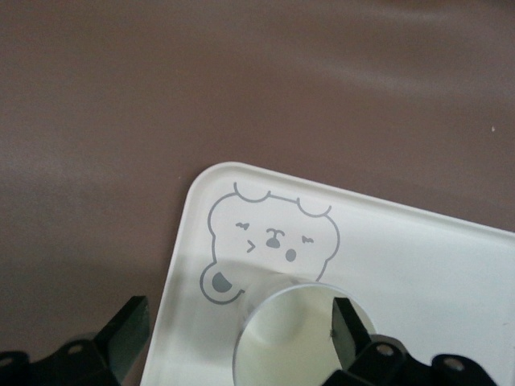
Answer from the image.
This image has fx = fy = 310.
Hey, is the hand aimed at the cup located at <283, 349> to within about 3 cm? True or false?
false
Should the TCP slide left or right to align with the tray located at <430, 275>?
Easy: right.
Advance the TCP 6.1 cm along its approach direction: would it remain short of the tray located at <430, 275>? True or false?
true
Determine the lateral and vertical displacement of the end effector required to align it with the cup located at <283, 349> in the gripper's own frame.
You'd move 2.7 cm right and 5.4 cm down.
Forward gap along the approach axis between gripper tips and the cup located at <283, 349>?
About 5.6 cm along the axis.
